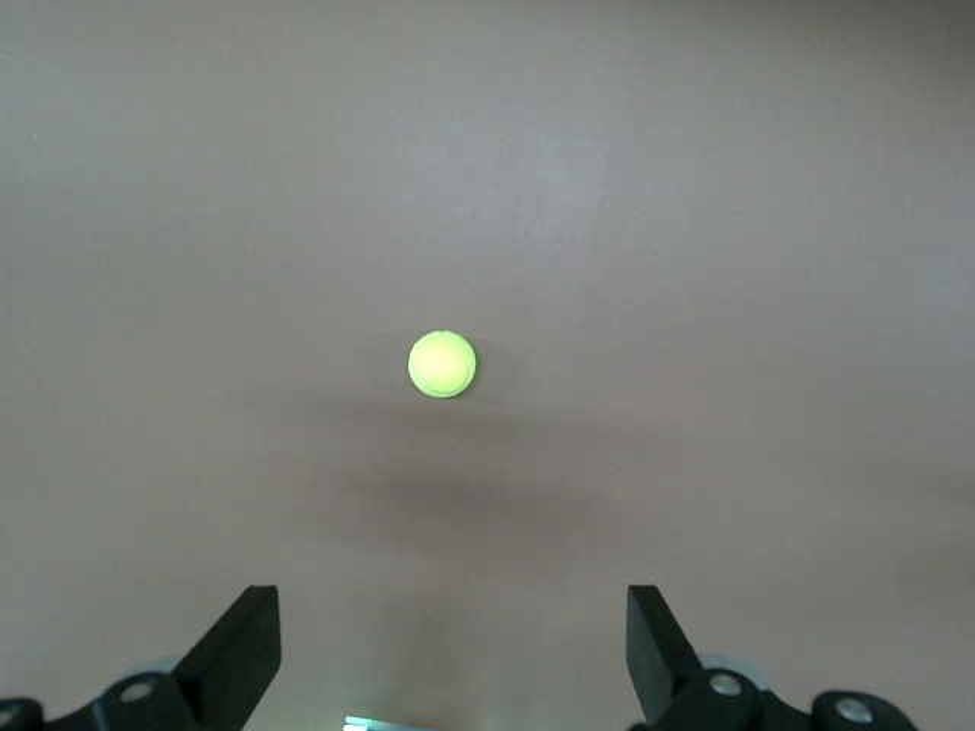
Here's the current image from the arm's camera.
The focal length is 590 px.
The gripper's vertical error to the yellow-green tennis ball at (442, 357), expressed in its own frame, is 41 mm up.
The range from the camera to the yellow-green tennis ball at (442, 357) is 561 mm.
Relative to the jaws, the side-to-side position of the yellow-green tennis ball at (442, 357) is 38 mm to the left.
